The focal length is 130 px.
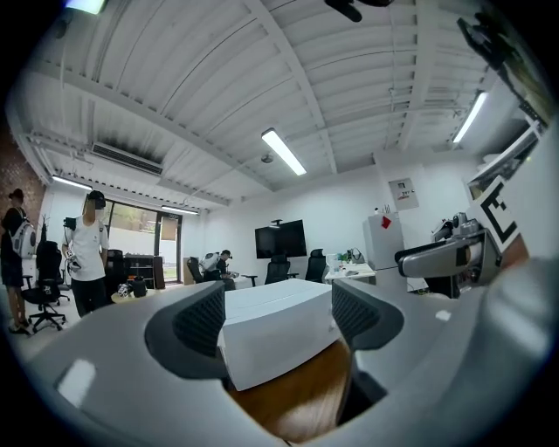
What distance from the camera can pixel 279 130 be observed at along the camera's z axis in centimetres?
193.9
